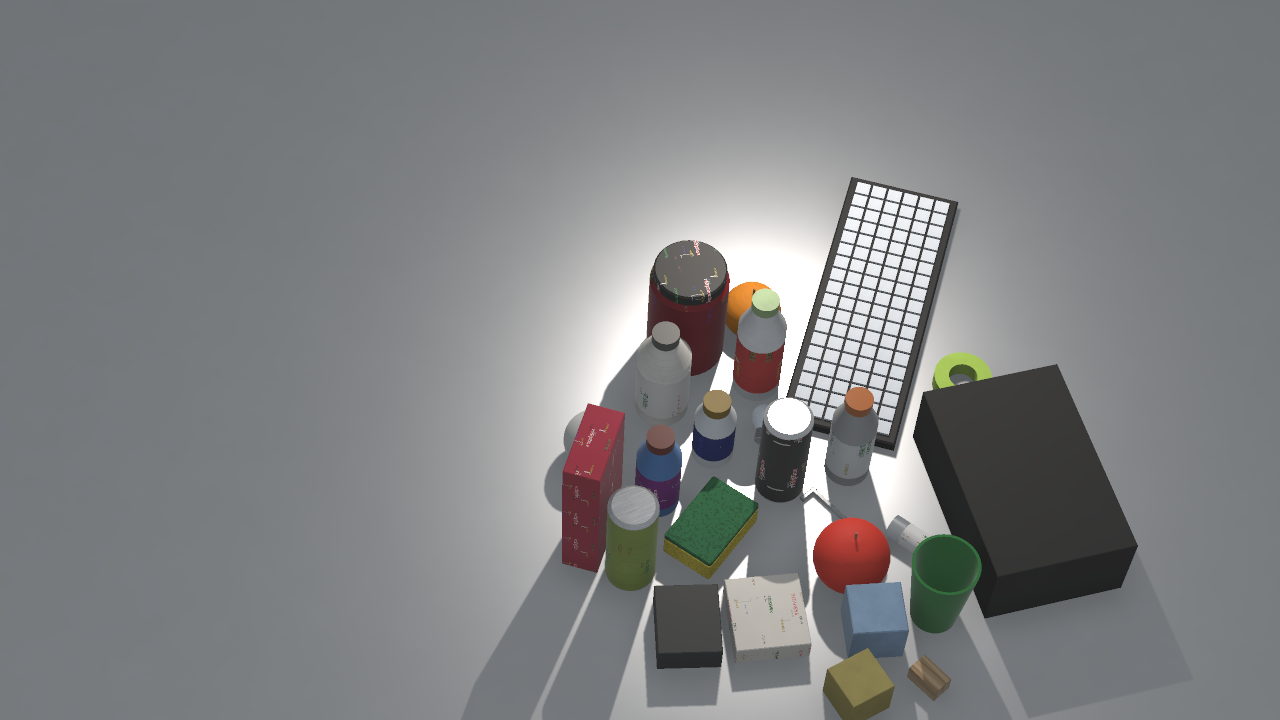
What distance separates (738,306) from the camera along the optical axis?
2.590m

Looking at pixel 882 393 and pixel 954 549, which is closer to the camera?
pixel 954 549

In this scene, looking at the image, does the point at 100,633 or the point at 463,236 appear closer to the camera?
the point at 100,633

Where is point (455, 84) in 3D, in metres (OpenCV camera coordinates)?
(-0.226, -0.337, 2.837)

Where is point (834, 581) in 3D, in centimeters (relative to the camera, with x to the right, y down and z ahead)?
(20.2, 23.0, 240.5)

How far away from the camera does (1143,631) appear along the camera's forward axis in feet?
7.982

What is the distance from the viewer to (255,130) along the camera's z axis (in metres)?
2.786

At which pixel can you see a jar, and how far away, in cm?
[691,298], 247.9 cm

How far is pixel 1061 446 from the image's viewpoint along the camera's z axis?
245.5 cm

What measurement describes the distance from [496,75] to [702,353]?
1.669ft

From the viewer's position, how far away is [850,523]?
2415 millimetres

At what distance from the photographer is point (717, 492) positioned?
2.474 m

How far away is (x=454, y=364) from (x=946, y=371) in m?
0.551

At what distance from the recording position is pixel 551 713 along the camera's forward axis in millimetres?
2358

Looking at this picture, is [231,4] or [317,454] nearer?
[317,454]

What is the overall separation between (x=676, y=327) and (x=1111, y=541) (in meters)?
0.506

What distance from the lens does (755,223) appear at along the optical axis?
272.8 cm

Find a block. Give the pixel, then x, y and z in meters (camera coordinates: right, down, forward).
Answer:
(929, 677), at (0.296, 0.325, 2.371)

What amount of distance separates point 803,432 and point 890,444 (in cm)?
17.5
